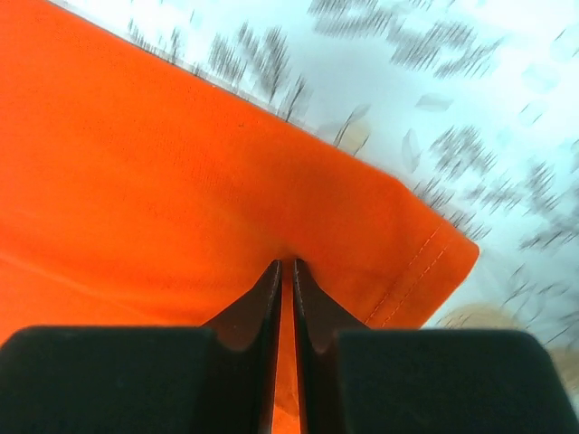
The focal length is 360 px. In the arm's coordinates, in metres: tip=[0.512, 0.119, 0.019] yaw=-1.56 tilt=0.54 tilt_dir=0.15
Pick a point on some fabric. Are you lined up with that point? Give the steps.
Fabric: at (154, 190)
Spot straight below the gripper: (286, 265)
Gap right in the picture ≈ -0.054 m
Gap up in the picture ≈ 0.032 m
Picture right, in the arm's axes = (cos(yaw), sin(yaw)) = (cos(-1.56), sin(-1.56)) = (0.011, -1.000)
Picture up, in the arm's axes = (-sin(yaw), cos(yaw)) = (1.000, 0.011)
Move = gap right × picture right + gap up × picture up = -0.054 × (0.011, -1.000) + 0.032 × (1.000, 0.011) = (0.031, 0.054) m
Goal = tip + move = (0.512, 0.119) + (0.031, 0.054) = (0.543, 0.173) m
Distance to move = √(0.031² + 0.054²) = 0.062 m
Lined up (within 0.02 m)? 0.062 ≥ 0.02, so no
